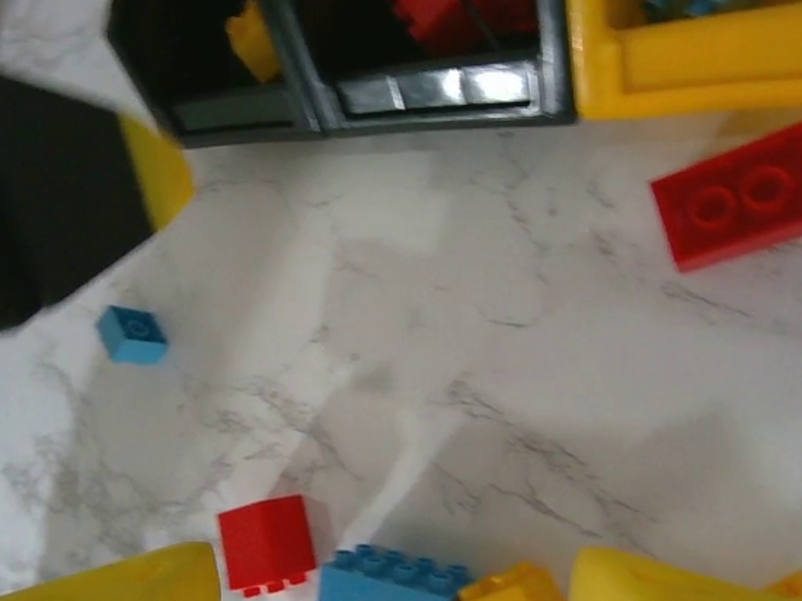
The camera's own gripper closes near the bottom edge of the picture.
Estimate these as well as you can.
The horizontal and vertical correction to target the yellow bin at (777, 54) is 11 cm to the right and 8 cm up.
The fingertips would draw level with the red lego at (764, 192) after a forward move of 12 cm.
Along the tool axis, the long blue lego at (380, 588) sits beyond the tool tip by 10 cm.
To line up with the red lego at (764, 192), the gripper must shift right.
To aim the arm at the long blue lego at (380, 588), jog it 1 cm to the left and 11 cm down.
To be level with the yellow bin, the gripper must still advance 12 cm.
